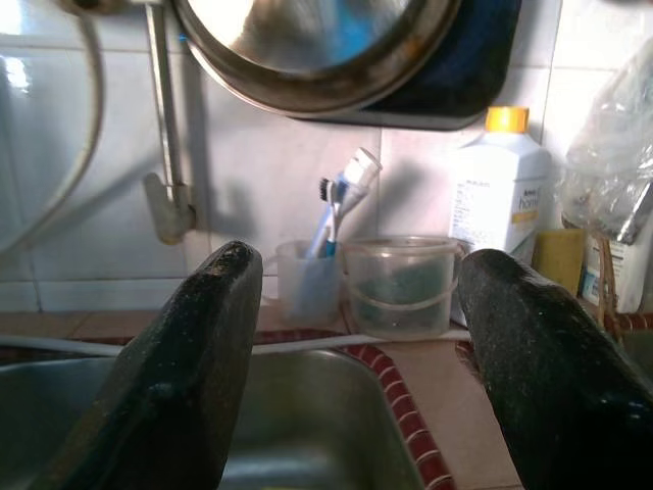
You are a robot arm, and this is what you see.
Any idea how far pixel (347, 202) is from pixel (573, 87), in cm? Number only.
31.3
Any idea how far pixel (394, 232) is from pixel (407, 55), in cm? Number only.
20.1
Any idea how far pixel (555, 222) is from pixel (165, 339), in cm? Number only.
54.2
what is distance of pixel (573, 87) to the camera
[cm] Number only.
47.0
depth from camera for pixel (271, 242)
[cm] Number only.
47.6
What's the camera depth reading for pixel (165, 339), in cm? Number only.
6.1
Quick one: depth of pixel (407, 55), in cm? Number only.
36.9
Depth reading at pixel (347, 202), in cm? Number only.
38.9
